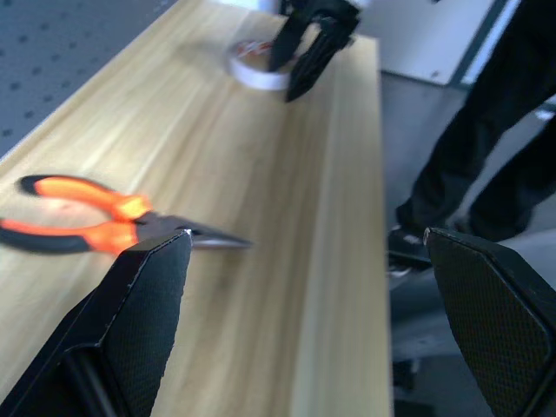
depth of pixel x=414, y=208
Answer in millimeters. approximately 980 mm
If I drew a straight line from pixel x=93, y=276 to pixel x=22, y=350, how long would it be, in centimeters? approximately 4.8 cm
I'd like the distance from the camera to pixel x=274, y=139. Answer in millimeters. approximately 308 mm
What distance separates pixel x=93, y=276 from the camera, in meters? approximately 0.201 m
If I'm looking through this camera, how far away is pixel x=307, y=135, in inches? approximately 12.6 in
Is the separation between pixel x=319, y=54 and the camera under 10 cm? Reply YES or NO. NO
